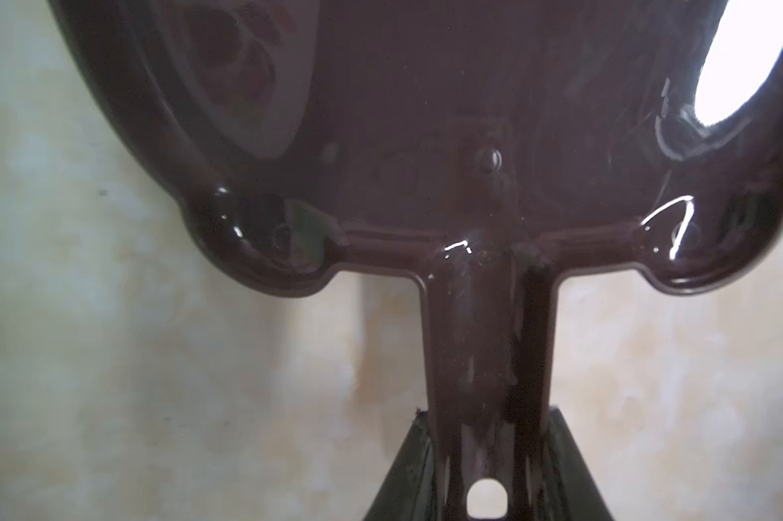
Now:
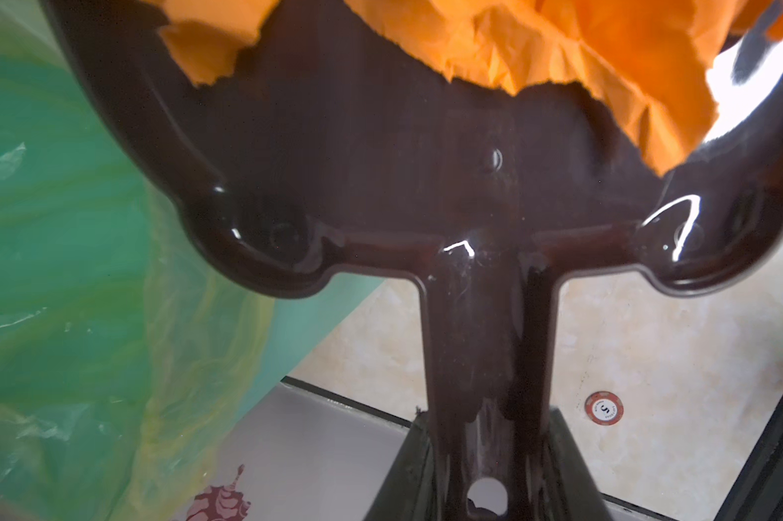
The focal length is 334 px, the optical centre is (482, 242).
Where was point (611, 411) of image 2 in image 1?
out of view
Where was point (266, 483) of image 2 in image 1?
out of view
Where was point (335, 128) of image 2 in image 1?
moved
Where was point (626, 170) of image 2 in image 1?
moved
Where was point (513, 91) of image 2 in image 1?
moved
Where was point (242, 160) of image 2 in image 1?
moved
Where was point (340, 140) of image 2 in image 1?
moved
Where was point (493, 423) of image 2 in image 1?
moved
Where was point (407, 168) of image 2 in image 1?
moved
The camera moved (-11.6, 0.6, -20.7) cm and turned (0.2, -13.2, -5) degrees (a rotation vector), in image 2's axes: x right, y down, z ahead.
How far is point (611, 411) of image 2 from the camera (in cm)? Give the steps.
Same point in image 1: out of view, so can't triangulate
Depth ≈ 37.2 cm
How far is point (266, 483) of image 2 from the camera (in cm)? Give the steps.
Same point in image 1: out of view, so can't triangulate
Depth ≈ 39.1 cm
